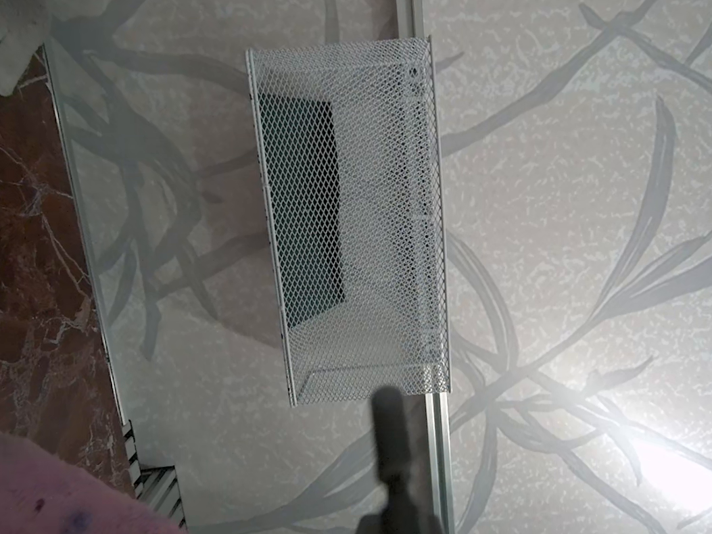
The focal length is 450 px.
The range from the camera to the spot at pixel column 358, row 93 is 521mm.
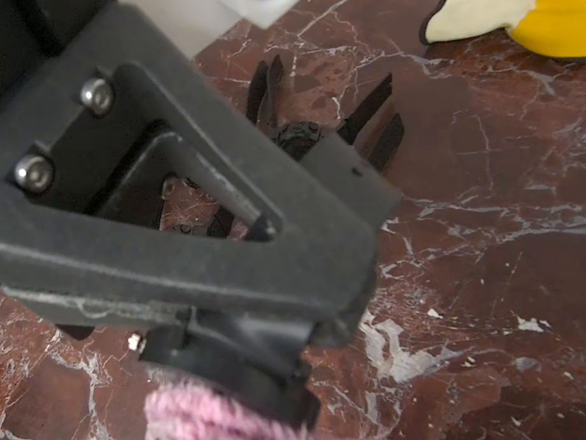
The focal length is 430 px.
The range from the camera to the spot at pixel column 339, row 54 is 460mm.
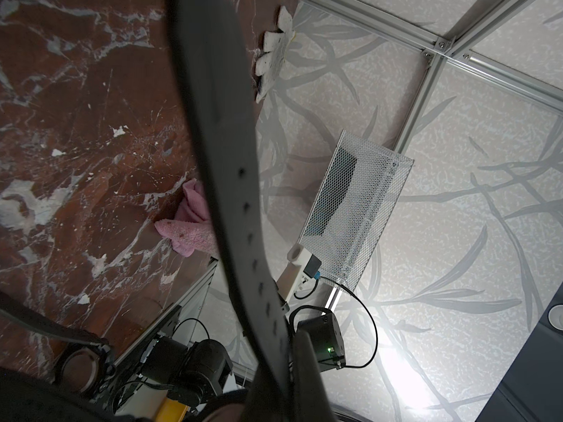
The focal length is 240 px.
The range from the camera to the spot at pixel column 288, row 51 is 636mm.
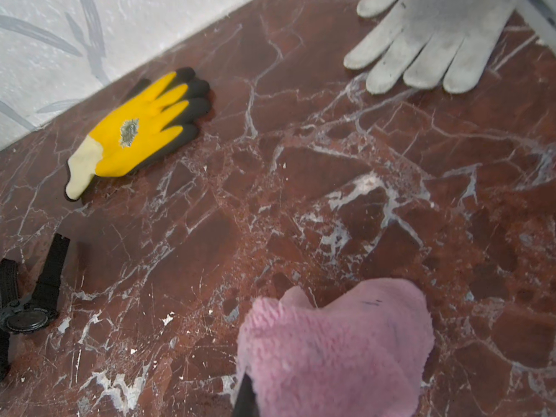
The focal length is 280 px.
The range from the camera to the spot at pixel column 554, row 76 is 249mm.
